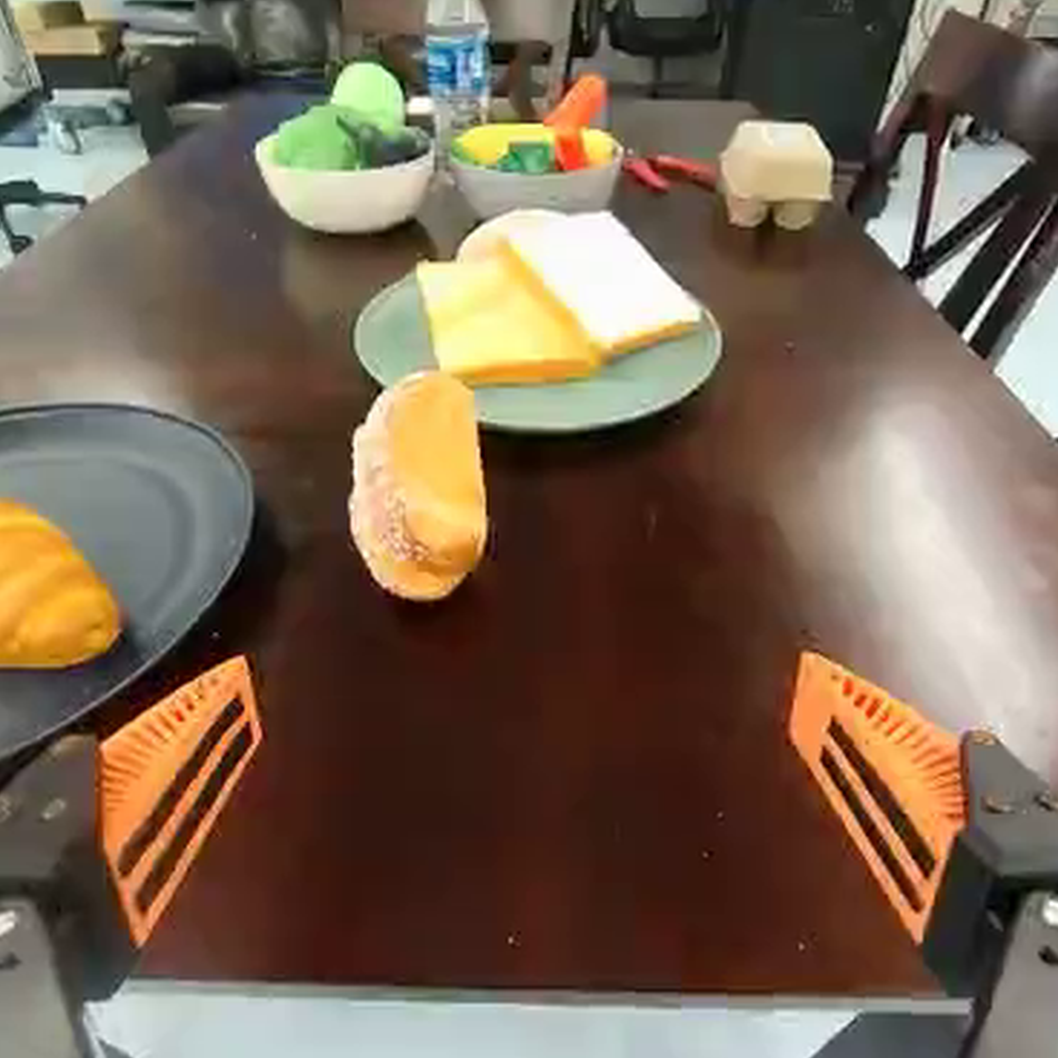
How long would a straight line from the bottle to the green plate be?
0.404 meters
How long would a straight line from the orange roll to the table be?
0.142 meters
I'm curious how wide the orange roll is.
0.059 meters
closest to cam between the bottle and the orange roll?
the orange roll
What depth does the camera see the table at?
0.253 meters
